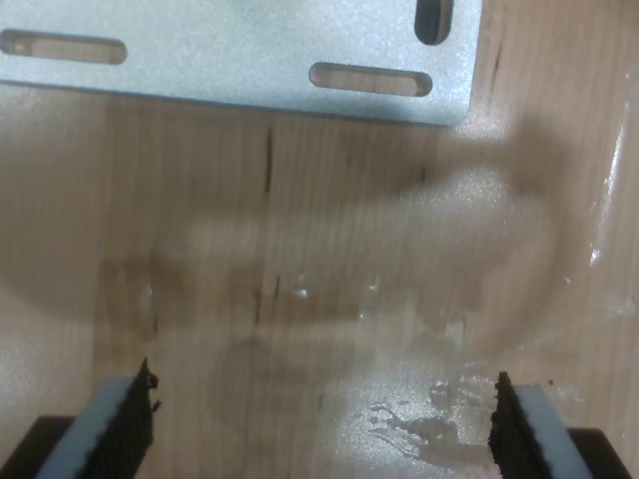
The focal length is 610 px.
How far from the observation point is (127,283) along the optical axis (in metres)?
0.166

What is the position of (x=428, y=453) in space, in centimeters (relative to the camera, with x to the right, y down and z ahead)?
(3.0, 6.3, 17.7)

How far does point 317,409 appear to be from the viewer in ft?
0.571

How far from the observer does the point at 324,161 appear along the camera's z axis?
16.2cm

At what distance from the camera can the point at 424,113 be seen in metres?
0.157

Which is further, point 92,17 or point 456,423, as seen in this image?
point 456,423

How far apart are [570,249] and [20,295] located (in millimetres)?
151

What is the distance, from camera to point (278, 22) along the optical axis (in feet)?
0.496

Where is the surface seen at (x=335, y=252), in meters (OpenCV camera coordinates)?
(0.002, 0.004, 0.167)

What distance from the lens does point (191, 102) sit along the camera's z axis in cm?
15.7

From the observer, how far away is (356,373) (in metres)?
0.173

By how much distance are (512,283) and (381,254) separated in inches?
1.48

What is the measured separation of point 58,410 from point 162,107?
8.9 centimetres

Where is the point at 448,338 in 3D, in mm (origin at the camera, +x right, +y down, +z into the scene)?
(34, 29, 172)

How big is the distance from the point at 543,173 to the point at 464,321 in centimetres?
4.6

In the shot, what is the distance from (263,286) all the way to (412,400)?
0.054 m

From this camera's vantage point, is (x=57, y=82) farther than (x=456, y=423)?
No

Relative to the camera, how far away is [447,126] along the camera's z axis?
16.2cm

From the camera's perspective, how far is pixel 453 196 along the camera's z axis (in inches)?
6.52

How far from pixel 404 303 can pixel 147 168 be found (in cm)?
7.9
